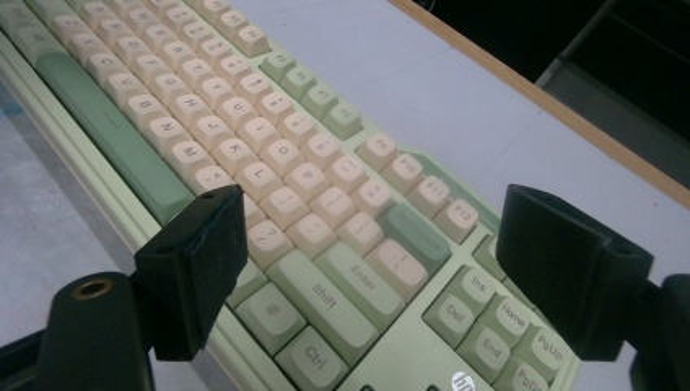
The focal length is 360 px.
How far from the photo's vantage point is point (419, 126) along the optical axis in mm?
286

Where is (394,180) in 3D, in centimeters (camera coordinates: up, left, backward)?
(0.8, -2.7, -18.9)

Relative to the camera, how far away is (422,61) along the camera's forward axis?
35.7cm

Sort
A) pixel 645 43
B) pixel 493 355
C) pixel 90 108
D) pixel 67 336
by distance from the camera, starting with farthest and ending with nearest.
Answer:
1. pixel 645 43
2. pixel 90 108
3. pixel 493 355
4. pixel 67 336

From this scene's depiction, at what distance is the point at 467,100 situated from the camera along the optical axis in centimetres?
33.5

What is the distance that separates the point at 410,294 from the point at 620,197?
0.267 metres

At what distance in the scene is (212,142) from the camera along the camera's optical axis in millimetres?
175

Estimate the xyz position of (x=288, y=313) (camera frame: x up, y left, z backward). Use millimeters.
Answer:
(-45, 21, -134)

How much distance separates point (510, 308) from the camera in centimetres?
15.7

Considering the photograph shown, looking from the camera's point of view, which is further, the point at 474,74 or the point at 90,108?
the point at 474,74

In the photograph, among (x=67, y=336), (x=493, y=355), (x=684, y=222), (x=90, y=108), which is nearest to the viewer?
(x=67, y=336)

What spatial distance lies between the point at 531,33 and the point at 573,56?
0.631 ft

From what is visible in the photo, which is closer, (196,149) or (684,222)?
(196,149)

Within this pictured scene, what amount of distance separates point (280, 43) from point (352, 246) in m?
0.215

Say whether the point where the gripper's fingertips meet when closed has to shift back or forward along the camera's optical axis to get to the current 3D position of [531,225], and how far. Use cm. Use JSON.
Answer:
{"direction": "back", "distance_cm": 2.5}

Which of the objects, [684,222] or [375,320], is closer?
[375,320]

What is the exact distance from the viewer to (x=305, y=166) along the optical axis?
0.584 feet

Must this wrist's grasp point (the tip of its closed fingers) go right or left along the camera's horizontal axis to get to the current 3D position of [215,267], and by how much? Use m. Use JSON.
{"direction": "left", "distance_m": 0.037}

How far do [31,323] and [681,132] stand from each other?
5.816 ft

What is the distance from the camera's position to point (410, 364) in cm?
14.1

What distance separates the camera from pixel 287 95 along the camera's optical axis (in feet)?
0.699

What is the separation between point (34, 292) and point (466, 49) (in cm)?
46.8

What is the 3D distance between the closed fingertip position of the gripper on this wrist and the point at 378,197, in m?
0.064

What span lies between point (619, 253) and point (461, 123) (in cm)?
25.7

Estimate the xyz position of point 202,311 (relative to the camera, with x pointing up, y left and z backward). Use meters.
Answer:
(-0.024, 0.029, -0.072)

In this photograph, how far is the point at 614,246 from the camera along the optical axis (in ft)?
0.223

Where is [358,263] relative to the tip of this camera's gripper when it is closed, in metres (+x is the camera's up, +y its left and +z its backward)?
(-0.023, 0.002, -0.042)
